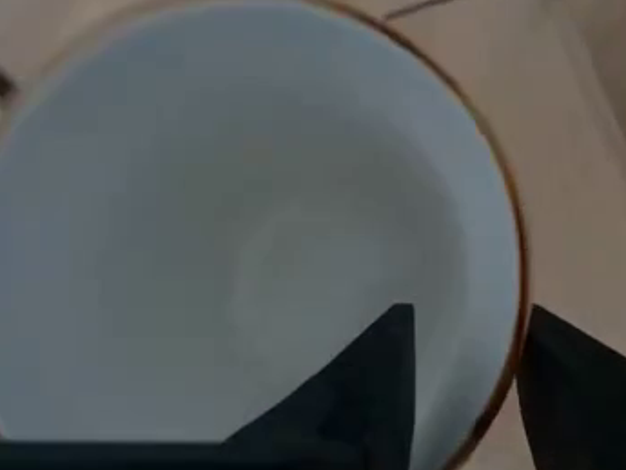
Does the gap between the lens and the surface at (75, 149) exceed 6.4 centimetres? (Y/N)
Y
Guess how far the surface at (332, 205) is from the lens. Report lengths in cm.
~13.1 centimetres
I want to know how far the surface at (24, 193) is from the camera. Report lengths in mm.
~113 millimetres
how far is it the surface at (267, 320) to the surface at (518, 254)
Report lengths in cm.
~6.5 centimetres
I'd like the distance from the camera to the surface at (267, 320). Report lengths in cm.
~13.8 centimetres
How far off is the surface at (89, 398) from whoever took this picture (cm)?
~11.8 centimetres
